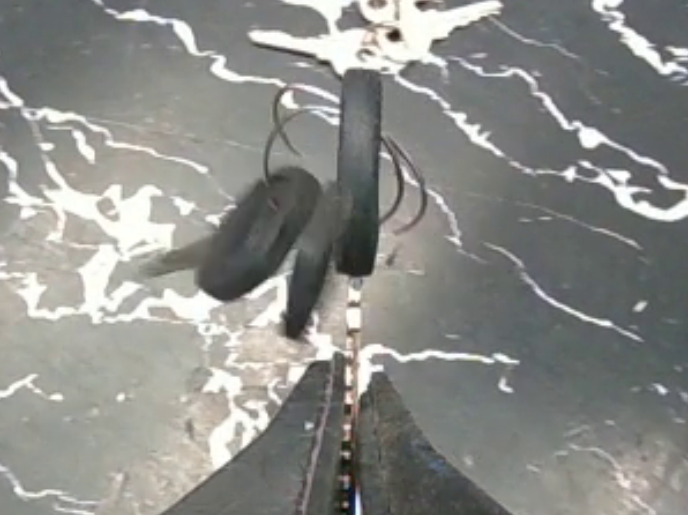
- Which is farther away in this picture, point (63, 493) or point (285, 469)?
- point (63, 493)
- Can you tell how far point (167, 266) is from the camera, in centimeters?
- around 27 cm
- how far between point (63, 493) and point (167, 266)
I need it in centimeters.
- around 7 cm
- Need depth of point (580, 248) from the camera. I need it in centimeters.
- around 28 cm
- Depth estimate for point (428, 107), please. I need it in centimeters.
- around 29 cm
